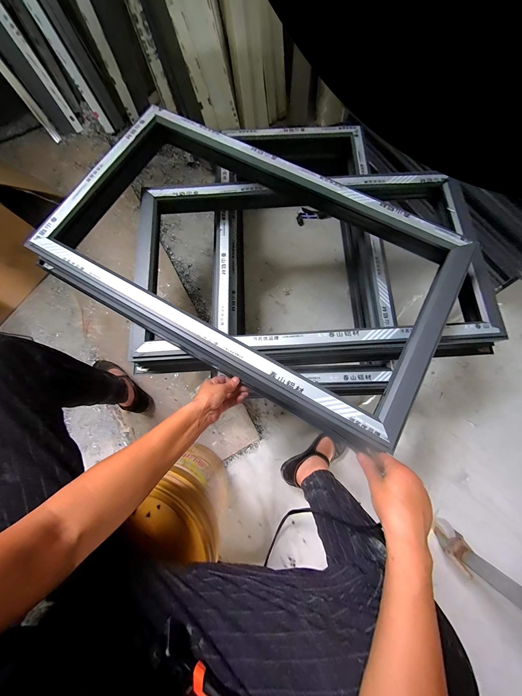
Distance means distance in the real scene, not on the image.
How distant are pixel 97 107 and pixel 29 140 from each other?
0.355 meters

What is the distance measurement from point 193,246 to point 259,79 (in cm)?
64.0

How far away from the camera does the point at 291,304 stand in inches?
34.82

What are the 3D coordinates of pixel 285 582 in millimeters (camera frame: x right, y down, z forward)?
(36, 339, 339)

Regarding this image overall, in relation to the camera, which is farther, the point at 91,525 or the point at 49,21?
the point at 49,21

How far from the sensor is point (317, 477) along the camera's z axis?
2.000 feet

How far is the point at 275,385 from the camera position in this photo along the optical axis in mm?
451

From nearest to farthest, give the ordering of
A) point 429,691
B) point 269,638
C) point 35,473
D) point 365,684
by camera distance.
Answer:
1. point 429,691
2. point 365,684
3. point 269,638
4. point 35,473

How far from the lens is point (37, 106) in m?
0.931

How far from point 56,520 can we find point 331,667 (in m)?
0.349

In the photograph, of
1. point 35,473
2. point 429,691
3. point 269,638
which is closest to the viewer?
point 429,691

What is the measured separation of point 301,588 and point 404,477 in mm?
211

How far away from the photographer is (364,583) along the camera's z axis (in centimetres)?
33.0

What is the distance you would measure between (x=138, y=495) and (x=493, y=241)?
45.43 inches

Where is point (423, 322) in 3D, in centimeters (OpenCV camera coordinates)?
(32.6, -5.1, 46.9)

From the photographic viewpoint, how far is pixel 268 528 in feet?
2.380

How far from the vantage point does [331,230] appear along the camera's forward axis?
95.6cm

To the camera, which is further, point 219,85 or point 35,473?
point 219,85

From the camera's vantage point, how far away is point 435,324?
1.517 ft

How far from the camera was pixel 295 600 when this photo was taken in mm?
309

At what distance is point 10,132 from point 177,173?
742 millimetres

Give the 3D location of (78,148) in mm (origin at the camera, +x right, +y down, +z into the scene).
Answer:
(-783, -857, 1004)

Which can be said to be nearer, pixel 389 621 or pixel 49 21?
pixel 389 621
